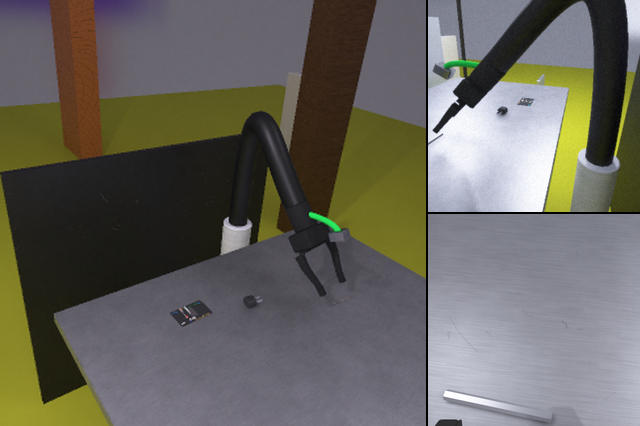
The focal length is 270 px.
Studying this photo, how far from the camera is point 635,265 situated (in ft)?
0.703

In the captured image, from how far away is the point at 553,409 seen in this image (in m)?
0.163

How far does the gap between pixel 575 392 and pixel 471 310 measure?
0.095 meters

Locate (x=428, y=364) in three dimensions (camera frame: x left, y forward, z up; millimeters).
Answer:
(70, 180, -29)

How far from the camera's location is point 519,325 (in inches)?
7.54

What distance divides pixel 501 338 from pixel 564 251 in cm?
9.3

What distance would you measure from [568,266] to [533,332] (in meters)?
0.066

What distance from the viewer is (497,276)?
0.213 meters

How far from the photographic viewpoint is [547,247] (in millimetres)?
227

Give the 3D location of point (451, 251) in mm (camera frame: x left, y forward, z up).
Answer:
(69, 228, 58)

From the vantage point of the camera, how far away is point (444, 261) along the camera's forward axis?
22.2 cm

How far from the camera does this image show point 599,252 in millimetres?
222

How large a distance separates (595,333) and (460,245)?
136 millimetres

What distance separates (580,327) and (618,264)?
6.7 cm

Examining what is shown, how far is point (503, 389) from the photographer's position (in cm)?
17.0

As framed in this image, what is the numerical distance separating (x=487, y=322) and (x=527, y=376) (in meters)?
0.049

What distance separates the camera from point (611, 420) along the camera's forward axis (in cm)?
15.8

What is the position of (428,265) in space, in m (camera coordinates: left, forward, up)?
(0.086, 0.221, 0.044)
